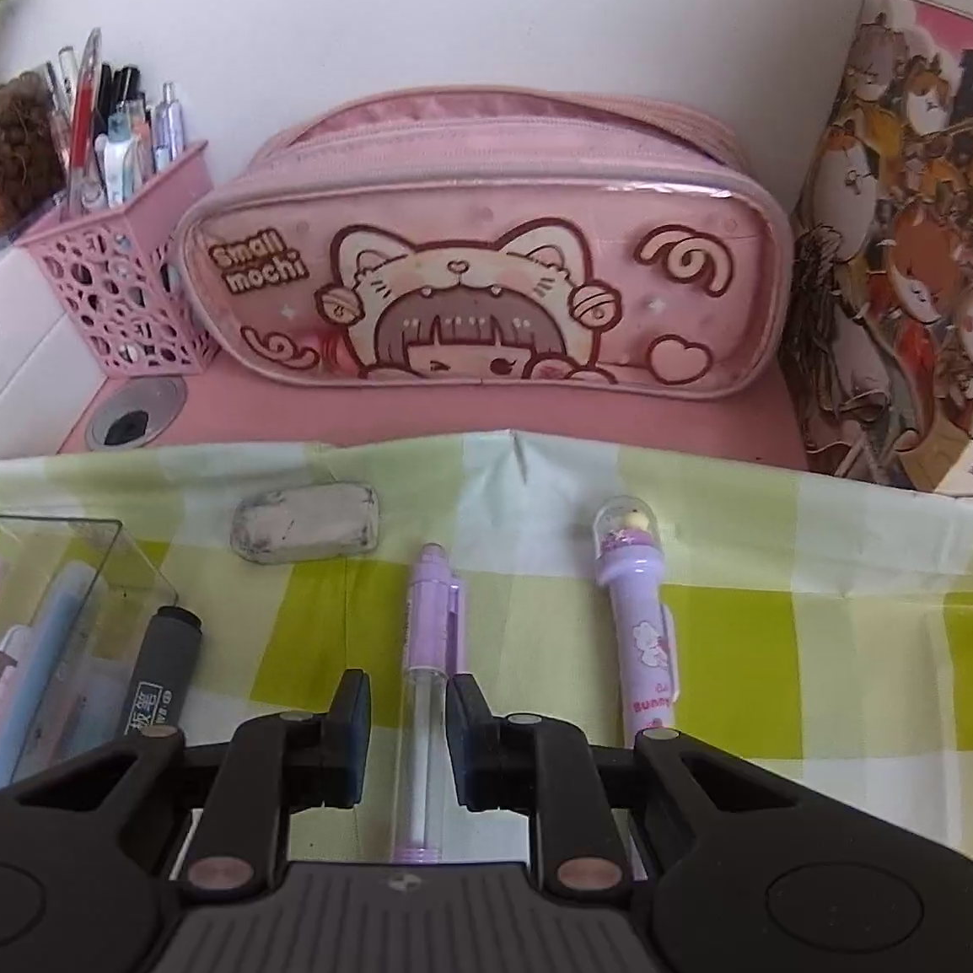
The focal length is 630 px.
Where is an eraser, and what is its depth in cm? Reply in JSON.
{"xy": [316, 521], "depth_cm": 21.2}
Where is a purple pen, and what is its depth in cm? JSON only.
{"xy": [631, 567], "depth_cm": 17.1}
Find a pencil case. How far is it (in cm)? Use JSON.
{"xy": [410, 235], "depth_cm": 18.7}
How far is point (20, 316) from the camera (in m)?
0.250
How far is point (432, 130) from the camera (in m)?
0.173
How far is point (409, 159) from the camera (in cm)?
17.1
